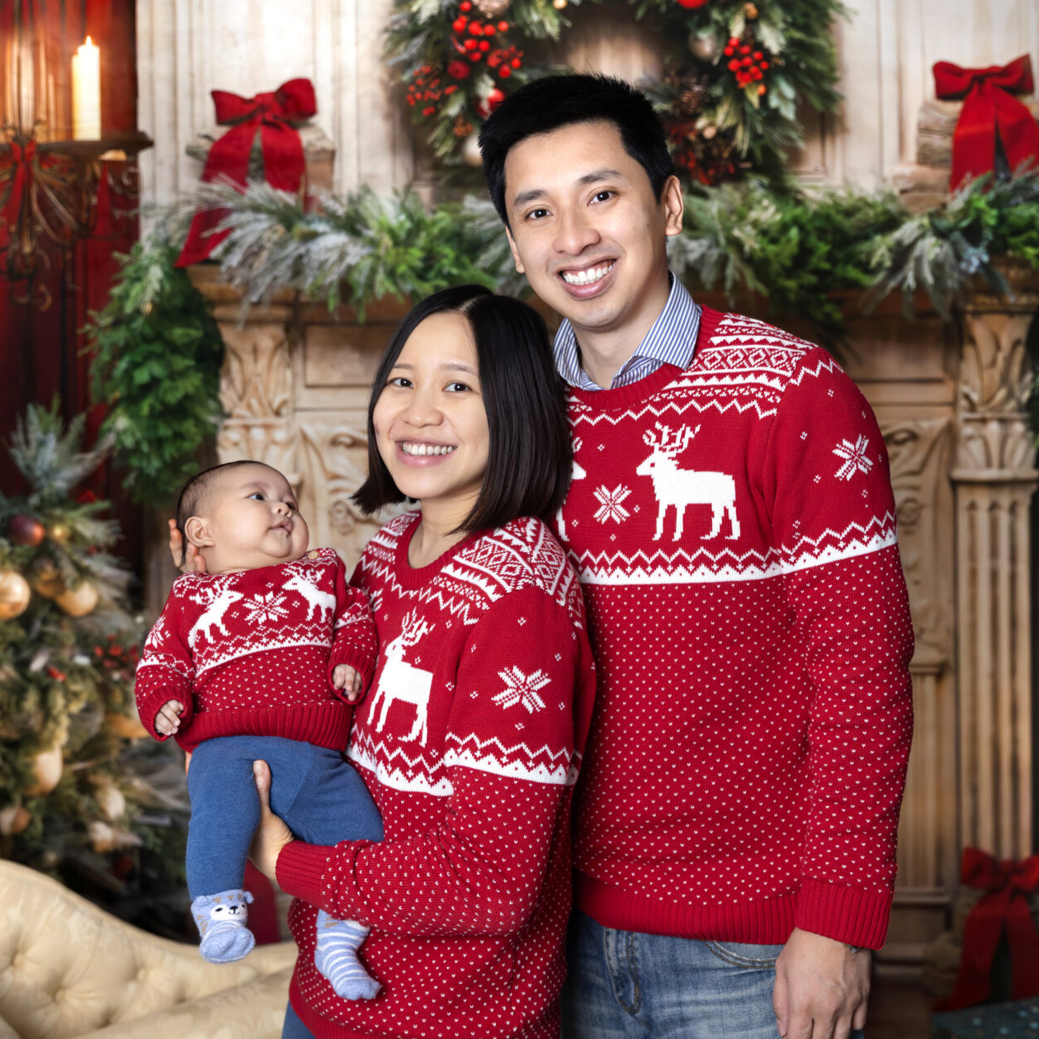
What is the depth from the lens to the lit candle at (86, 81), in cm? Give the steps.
Edge pixels: (87, 36), (90, 140)
Real span parallel to the image plane ≈ 29.3 cm
Span in the image = √((90 - 87)² + (140 - 36)²) = 104 px
Focal length ≈ 1290 px
Distance = focal length × real span / span in the image = 1290 × 29.3 / 104 = 363.4 cm
